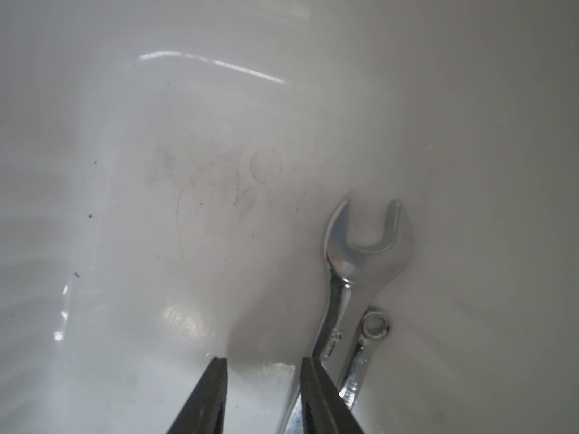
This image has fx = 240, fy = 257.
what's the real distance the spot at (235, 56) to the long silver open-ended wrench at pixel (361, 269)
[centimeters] 8.6 centimetres
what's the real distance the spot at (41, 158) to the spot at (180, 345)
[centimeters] 8.0 centimetres
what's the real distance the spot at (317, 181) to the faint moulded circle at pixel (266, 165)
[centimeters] 2.0 centimetres
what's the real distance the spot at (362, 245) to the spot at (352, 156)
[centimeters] 3.3 centimetres
